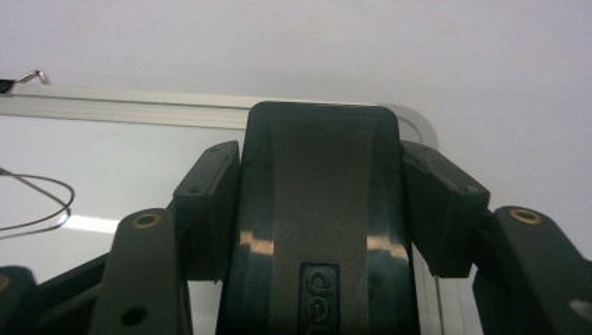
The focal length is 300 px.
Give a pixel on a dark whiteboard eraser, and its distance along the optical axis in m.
(317, 210), 0.08m
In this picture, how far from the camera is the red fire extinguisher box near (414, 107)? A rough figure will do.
I can't see the red fire extinguisher box here.
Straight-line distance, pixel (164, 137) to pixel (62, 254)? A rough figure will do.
0.06m
